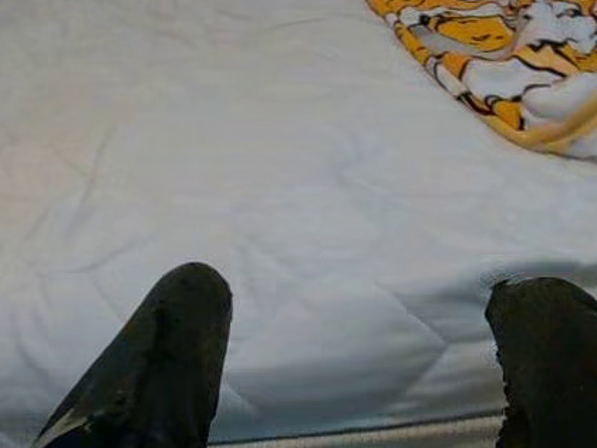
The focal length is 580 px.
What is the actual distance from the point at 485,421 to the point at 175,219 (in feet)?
0.917

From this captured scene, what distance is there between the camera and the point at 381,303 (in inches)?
15.17

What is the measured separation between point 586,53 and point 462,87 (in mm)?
171

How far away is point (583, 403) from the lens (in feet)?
0.225

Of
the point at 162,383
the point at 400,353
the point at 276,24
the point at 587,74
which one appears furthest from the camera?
the point at 276,24

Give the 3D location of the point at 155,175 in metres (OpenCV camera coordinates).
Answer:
(-0.126, -0.042, 0.514)

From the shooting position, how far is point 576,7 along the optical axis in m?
0.789

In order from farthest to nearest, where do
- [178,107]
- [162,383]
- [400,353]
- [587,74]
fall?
[178,107] → [587,74] → [400,353] → [162,383]

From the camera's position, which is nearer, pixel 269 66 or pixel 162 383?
pixel 162 383

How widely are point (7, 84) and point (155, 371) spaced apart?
0.748 meters

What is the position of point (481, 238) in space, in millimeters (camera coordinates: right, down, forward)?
(133, 11, 414)

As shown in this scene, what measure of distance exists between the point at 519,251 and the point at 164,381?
37.3 centimetres

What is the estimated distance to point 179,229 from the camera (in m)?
0.450

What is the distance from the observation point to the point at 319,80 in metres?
0.659

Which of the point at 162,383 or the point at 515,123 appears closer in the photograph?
the point at 162,383

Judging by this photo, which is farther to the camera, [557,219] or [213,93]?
[213,93]

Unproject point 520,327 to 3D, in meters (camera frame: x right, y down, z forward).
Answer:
(0.035, 0.017, 0.090)

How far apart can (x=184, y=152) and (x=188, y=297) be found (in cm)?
46.8

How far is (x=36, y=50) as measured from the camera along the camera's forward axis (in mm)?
812

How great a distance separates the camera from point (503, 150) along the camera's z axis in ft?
1.642

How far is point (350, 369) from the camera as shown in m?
0.379

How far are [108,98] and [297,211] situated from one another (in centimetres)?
32.0

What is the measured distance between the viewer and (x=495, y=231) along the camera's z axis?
418mm
